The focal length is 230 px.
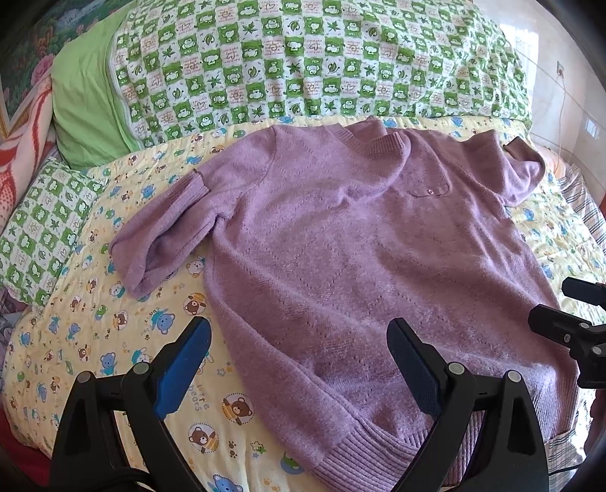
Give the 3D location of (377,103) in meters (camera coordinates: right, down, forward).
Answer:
(0.184, -0.347, 0.441)

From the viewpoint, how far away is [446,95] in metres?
0.401

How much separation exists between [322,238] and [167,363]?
0.758 feet

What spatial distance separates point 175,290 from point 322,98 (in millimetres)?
471

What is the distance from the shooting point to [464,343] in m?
0.176

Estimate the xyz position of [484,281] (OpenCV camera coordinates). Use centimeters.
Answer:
(21.3, 3.2, 20.3)

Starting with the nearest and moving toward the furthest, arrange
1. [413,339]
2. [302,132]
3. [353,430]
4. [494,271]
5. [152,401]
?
[152,401]
[413,339]
[353,430]
[494,271]
[302,132]

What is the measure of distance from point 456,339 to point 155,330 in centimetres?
33.5

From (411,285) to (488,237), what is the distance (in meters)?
0.148

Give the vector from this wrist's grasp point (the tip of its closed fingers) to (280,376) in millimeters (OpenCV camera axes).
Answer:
(-15, 69, 46)

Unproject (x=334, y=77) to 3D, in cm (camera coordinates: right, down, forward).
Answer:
(7.7, -37.4, 39.2)

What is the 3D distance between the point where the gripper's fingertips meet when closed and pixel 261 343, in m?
0.079

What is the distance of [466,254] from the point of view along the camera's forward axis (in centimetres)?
23.3

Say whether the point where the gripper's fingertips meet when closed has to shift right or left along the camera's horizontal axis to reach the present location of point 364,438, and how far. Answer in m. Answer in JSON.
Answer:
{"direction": "right", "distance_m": 0.055}

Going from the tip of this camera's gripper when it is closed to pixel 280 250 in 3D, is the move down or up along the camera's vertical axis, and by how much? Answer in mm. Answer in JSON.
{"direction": "up", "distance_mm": 38}

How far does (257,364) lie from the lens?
18.0cm

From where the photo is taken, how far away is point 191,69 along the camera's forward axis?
319 millimetres

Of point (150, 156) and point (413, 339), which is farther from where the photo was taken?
point (150, 156)

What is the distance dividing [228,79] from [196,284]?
0.409 meters

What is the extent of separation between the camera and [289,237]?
0.284 m

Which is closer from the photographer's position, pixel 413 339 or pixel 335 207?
pixel 413 339

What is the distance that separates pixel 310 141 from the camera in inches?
14.15

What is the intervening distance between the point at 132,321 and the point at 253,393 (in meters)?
0.193

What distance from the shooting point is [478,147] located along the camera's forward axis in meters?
0.312

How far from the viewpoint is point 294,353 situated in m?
0.189

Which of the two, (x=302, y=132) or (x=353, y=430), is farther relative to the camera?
(x=302, y=132)

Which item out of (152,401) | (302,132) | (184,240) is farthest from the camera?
(302,132)
